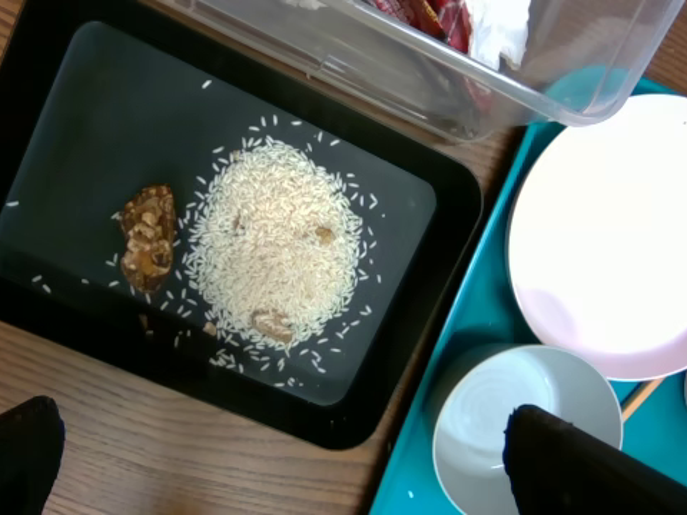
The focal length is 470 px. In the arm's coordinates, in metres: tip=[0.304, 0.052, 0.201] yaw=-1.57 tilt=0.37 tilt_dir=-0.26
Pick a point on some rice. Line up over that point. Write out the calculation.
Rice: pixel (264, 266)
Going straight down, the gripper lands at: (252, 281)
Offset right in the picture ≈ 0.007 m
Offset up in the picture ≈ 0.009 m
Picture right, in the arm's axes = (cos(yaw), sin(yaw)) = (cos(-1.57), sin(-1.57)) = (0.001, -1.000)
Picture up, in the arm's axes = (-sin(yaw), cos(yaw)) = (1.000, 0.001)
Move = offset right · picture right + offset up · picture up = 0.007 · (0.001, -1.000) + 0.009 · (1.000, 0.001) = (0.009, -0.007) m
Goal = tip + move = (0.304, 0.052) + (0.009, -0.007) = (0.313, 0.045) m
Length of the move = √(0.009² + (-0.007)²) = 0.011 m
Lined up already (within 0.02 m)? 0.011 < 0.02, so yes
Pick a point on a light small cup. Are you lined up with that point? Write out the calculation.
Light small cup: pixel (503, 378)
Going straight down, the gripper lands at: (252, 281)
Offset right in the picture ≈ 0.171 m
Offset up in the picture ≈ -0.068 m
Picture right, in the arm's axes = (cos(yaw), sin(yaw)) = (cos(-1.57), sin(-1.57)) = (0.001, -1.000)
Picture up, in the arm's axes = (-sin(yaw), cos(yaw)) = (1.000, 0.001)
Move = offset right · picture right + offset up · picture up = 0.171 · (0.001, -1.000) + (-0.068) · (1.000, 0.001) = (-0.068, -0.171) m
Goal = tip + move = (0.304, 0.052) + (-0.068, -0.171) = (0.236, -0.119) m
Length of the move = √((-0.068)² + (-0.171)²) = 0.184 m
Lined up (within 0.02 m)? 0.184 ≥ 0.02, so no
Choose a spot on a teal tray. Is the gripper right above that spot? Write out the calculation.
Teal tray: pixel (664, 438)
Going straight down, the gripper lands at: (252, 281)
Offset right in the picture ≈ 0.306 m
Offset up in the picture ≈ -0.121 m
Picture right, in the arm's axes = (cos(yaw), sin(yaw)) = (cos(-1.57), sin(-1.57)) = (0.001, -1.000)
Picture up, in the arm's axes = (-sin(yaw), cos(yaw)) = (1.000, 0.001)
Move = offset right · picture right + offset up · picture up = 0.306 · (0.001, -1.000) + (-0.121) · (1.000, 0.001) = (-0.121, -0.306) m
Goal = tip + move = (0.304, 0.052) + (-0.121, -0.306) = (0.183, -0.254) m
Length of the move = √((-0.121)² + (-0.306)²) = 0.329 m
Lined up (within 0.02 m)? 0.329 ≥ 0.02, so no
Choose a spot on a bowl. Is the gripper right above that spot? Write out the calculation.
Bowl: pixel (626, 233)
Going straight down, the gripper lands at: (252, 281)
Offset right in the picture ≈ 0.255 m
Offset up in the picture ≈ 0.031 m
Picture right, in the arm's axes = (cos(yaw), sin(yaw)) = (cos(-1.57), sin(-1.57)) = (0.001, -1.000)
Picture up, in the arm's axes = (-sin(yaw), cos(yaw)) = (1.000, 0.001)
Move = offset right · picture right + offset up · picture up = 0.255 · (0.001, -1.000) + 0.031 · (1.000, 0.001) = (0.031, -0.255) m
Goal = tip + move = (0.304, 0.052) + (0.031, -0.255) = (0.335, -0.203) m
Length of the move = √(0.031² + (-0.255)²) = 0.257 m
Lined up (within 0.02 m)? 0.257 ≥ 0.02, so no
